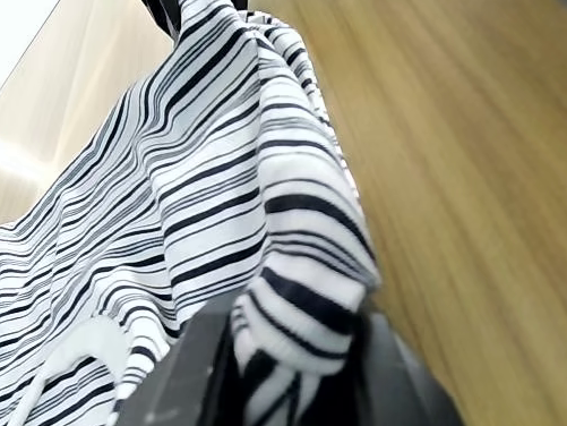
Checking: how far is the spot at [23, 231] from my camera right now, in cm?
27.5 centimetres
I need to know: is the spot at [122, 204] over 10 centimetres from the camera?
yes
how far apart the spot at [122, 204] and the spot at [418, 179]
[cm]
15.5 centimetres
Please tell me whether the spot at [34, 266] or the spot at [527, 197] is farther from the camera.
the spot at [34, 266]
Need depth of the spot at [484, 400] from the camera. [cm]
8.0 centimetres
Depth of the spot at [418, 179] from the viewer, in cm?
11.7 centimetres
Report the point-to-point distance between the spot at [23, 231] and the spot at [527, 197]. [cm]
32.9 centimetres
